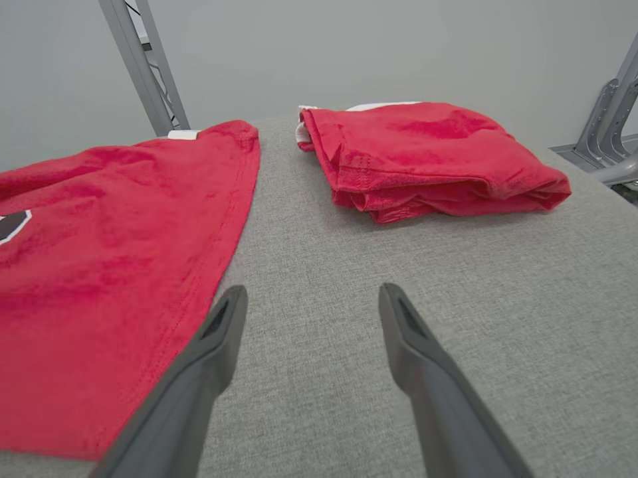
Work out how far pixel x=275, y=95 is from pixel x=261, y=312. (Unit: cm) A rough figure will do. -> That's roughly 59 cm.
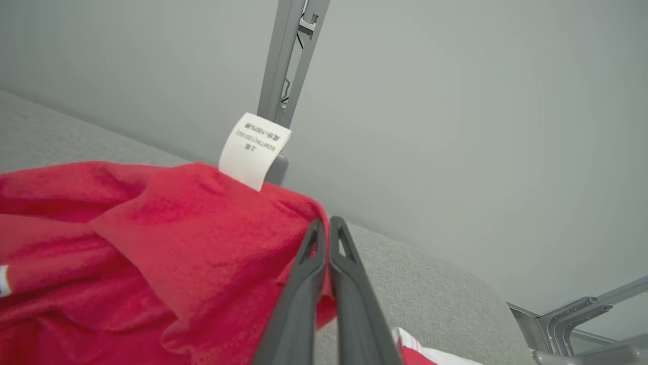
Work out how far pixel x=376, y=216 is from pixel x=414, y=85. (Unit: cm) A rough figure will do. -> That's roughly 31 cm.
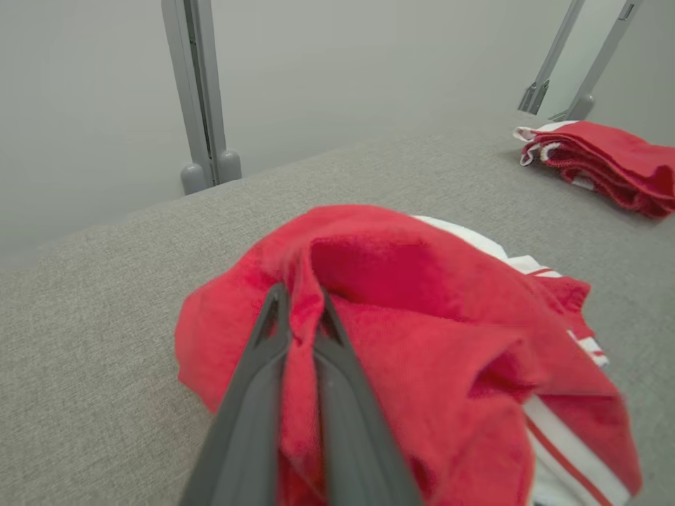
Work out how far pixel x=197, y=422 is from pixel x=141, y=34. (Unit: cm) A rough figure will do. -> That's roughly 48 cm.
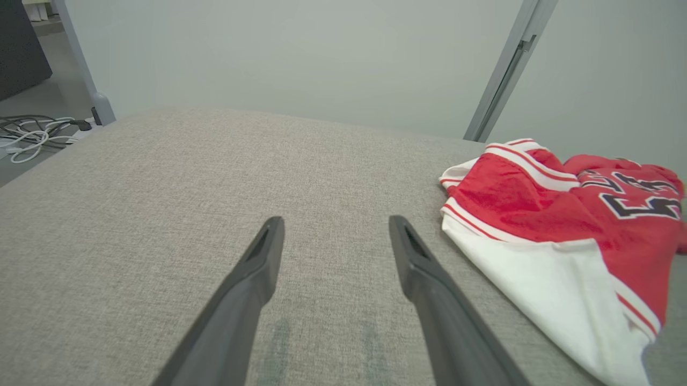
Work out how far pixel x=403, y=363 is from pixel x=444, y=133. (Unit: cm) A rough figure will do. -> That's roughly 65 cm.
